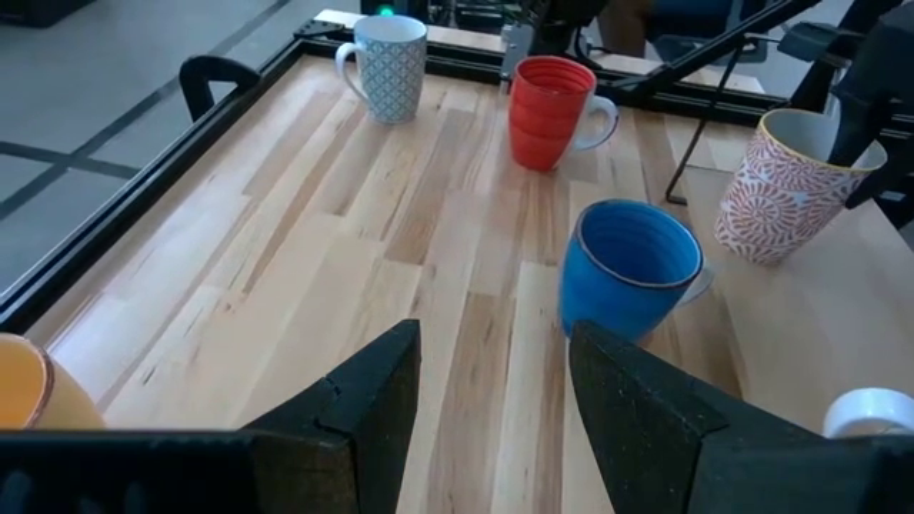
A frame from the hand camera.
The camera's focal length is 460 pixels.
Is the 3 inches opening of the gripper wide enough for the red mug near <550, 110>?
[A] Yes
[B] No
[B]
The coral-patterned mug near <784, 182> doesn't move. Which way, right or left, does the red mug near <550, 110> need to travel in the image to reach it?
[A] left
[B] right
[B]
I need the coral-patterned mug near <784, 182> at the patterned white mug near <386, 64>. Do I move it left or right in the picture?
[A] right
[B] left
[B]
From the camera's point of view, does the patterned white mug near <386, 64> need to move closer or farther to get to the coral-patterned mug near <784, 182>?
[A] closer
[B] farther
[A]
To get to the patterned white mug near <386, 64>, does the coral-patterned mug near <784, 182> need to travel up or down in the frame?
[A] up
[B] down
[A]
